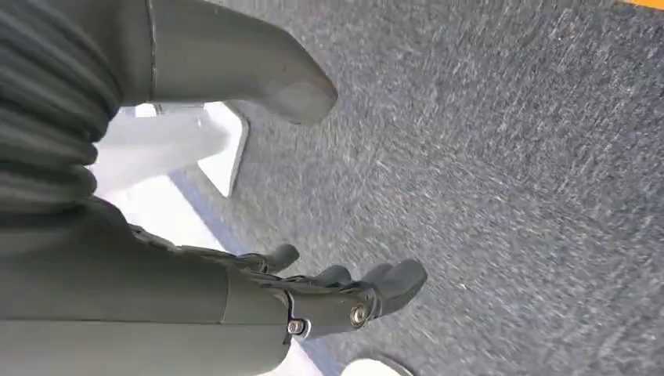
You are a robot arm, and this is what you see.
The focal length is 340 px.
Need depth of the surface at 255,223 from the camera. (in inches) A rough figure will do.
52 inches
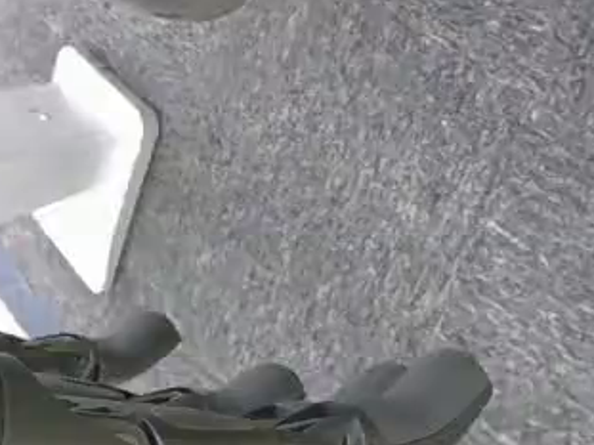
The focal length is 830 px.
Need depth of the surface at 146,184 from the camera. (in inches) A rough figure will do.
51 inches
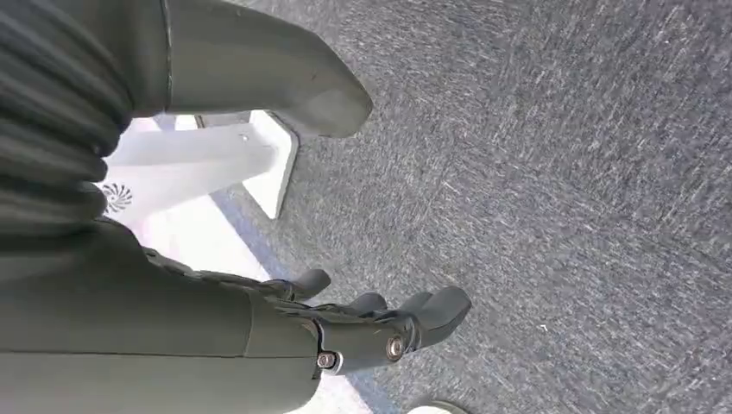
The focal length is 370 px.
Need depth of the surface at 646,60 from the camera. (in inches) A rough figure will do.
23 inches
